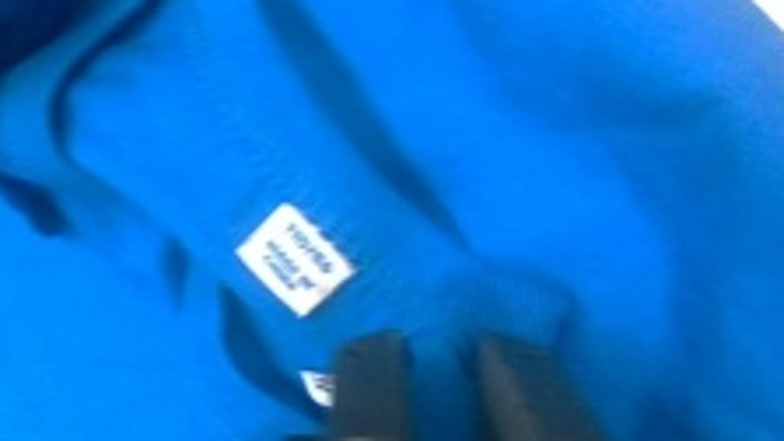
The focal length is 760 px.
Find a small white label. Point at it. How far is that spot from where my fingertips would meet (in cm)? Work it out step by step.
Where the fingertips would meet: at (419, 380), depth ≈ 11.2 cm
Small white label: at (295, 260), depth ≈ 12.8 cm
Forward = object depth - fingertip depth = 12.8 - 11.2 = 1.6 cm
Right of the fingertips ≈ -2.0 cm
Down from the fingertips ≈ -1.9 cm
Total distance = √(forward² + right² + down²) = √(1.6² + (-2.0)² + (-1.9)²) = 3.2 cm
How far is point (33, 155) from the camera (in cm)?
17.8
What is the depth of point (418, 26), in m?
0.121
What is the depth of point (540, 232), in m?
0.109
